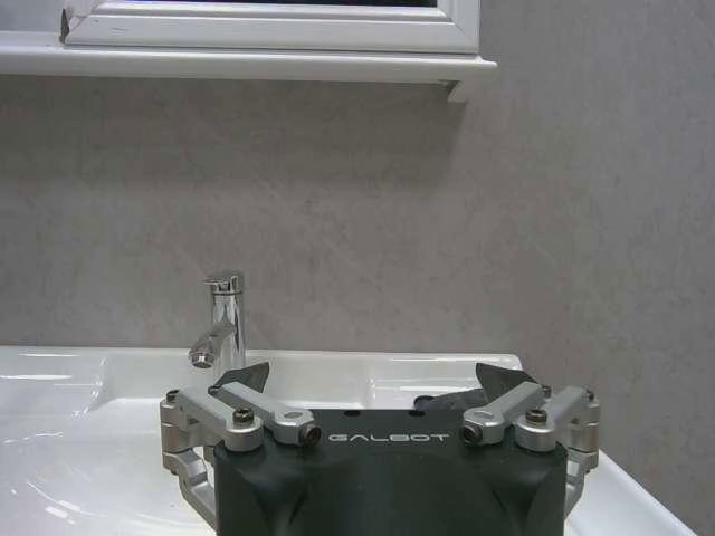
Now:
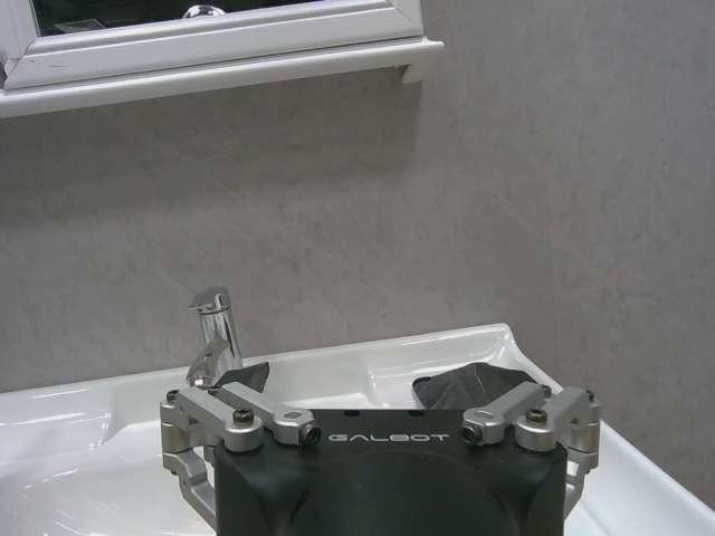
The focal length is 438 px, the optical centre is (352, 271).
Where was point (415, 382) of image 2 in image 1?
[417, 399]
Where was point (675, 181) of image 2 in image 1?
[705, 238]
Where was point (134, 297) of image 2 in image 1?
[147, 270]
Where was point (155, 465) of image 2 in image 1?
[139, 441]
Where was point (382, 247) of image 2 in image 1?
[403, 259]
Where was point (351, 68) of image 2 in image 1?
[402, 75]
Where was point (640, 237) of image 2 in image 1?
[663, 289]
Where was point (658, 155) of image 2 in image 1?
[691, 210]
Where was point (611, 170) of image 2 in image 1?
[642, 218]
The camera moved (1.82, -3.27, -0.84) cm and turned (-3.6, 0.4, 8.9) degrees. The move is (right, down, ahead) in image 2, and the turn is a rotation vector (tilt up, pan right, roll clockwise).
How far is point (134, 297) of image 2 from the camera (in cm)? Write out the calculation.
Match in image 1: (147, 270)
Lens distortion: small
With the camera's turn undone = (147, 270) rotated by (3.6, -0.4, -8.9) degrees = (143, 275)
Parallax in y = 275 - 297 = -22 px
Pixels from centre = 275 - 271 = 4 px
Depth = (focal length * move down - pixels from centre * move ahead) / parallax = (438 * (-3.27) - 4 * (-0.84)) / (-22) = (-1432.26 - (-3.36)) / (-22) = -1428.9 / (-22) = 65.0 cm
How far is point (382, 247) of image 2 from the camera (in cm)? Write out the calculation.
Match in image 1: (403, 259)
Lens distortion: small
With the camera's turn undone = (403, 259) rotated by (3.6, -0.4, -8.9) degrees = (396, 224)
Parallax in y = 224 - 247 = -23 px
Pixels from centre = 224 - 271 = -47 px
Depth = (focal length * move down - pixels from centre * move ahead) / parallax = (438 * (-3.27) - (-47) * (-0.84)) / (-23) = (-1432.26 - 39.48) / (-23) = -1471.74 / (-23) = 64.0 cm
